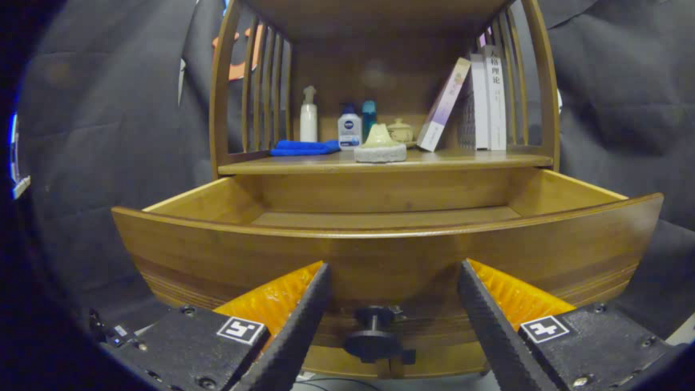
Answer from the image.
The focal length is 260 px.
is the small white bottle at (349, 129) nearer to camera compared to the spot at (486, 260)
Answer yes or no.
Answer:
No.
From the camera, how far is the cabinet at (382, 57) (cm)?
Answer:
60.3cm.
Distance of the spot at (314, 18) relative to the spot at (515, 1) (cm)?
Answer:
45.5cm.
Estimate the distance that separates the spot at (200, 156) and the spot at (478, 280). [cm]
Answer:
128.6cm.
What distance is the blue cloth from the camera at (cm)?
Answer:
56.3cm.
